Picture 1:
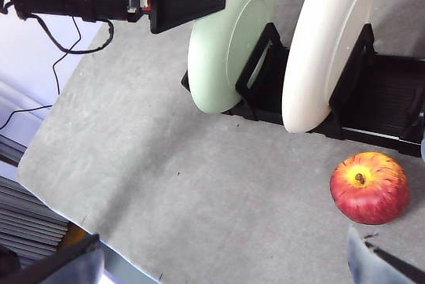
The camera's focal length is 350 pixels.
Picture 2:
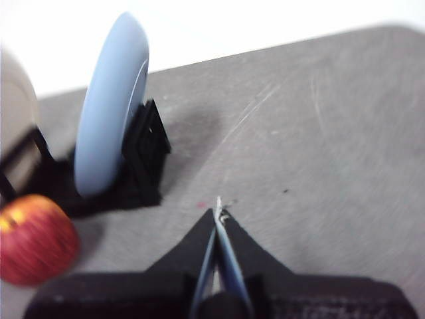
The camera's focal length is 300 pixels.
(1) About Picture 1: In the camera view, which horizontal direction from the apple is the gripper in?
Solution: left
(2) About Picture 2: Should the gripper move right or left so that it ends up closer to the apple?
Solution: left
